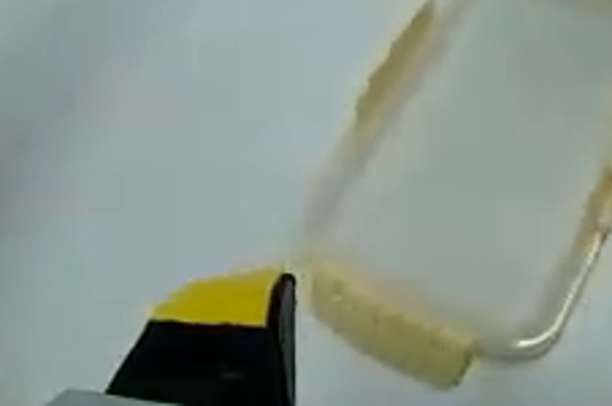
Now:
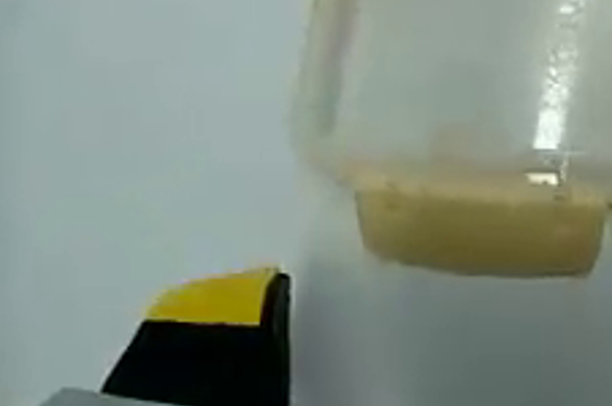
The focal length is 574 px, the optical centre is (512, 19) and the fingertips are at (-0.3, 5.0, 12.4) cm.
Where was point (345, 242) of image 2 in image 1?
[303, 303]
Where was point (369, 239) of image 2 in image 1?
[314, 307]
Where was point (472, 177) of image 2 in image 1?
[396, 294]
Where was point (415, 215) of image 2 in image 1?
[348, 303]
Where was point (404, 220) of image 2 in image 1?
[341, 304]
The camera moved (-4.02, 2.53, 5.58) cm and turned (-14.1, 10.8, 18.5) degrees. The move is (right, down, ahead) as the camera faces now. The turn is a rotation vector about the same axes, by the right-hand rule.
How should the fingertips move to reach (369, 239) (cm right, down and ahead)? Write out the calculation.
Match in image 1: (314, 307)
Lens distortion: significant, but it mostly cancels in the depth
Without the rotation = (314, 307) rotated by (14.1, -10.8, -18.5) degrees = (292, 223)
Shift in x = 292 - 369 = -77 px
Pixels from centre = 292 - 512 = -220 px
Depth = (focal length · move right - pixels from centre · move ahead) / shift = (574 · (-4.02) - (-220) · 5.58) / (-77) = (-2307.48 - (-1227.6)) / (-77) = -1079.88 / (-77) = 14.0 cm
Right of the camera ≈ -3.8 cm
Down from the camera ≈ 5.8 cm
From the fingertips = (right, down, depth) - fingertips = (-3.8, 5.8, 14.0) - (-0.3, 5.0, 12.4) = (-3.5, 0.8, 1.6) cm
Between the fingers? no
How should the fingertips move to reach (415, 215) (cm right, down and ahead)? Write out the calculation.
Match in image 1: (348, 303)
Lens distortion: significant, but it mostly cancels in the depth
Without the rotation = (348, 303) rotated by (14.1, -10.8, -18.5) degrees = (323, 207)
Shift in x = 323 - 415 = -92 px
Pixels from centre = 323 - 512 = -189 px
Depth = (focal length · move right - pixels from centre · move ahead) / shift = (574 · (-4.02) - (-189) · 5.58) / (-92) = (-2307.48 - (-1054.62)) / (-92) = -1252.86 / (-92) = 13.6 cm
Right of the camera ≈ -2.4 cm
Down from the camera ≈ 4.9 cm
From the fingertips = (right, down, depth) - fingertips = (-2.4, 4.9, 13.6) - (-0.3, 5.0, 12.4) = (-2.1, -0.1, 1.2) cm
Between the fingers? maybe
